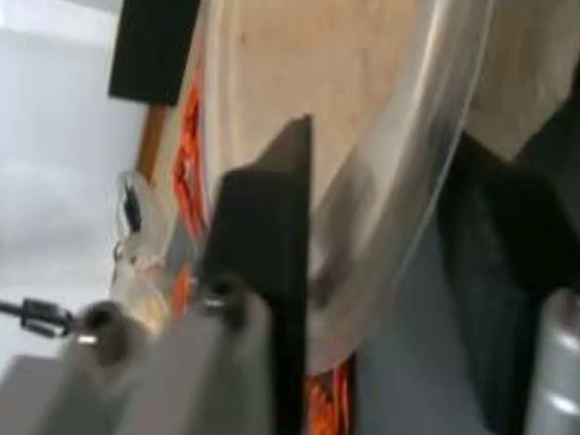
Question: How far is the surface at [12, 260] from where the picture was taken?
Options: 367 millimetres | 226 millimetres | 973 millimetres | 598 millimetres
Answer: 973 millimetres

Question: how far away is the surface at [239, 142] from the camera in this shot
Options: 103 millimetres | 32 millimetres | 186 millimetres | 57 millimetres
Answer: 186 millimetres

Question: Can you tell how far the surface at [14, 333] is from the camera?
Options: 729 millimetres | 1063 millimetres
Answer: 1063 millimetres

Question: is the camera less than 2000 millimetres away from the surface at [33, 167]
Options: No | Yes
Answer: Yes

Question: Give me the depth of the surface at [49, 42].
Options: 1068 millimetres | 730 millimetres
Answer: 730 millimetres

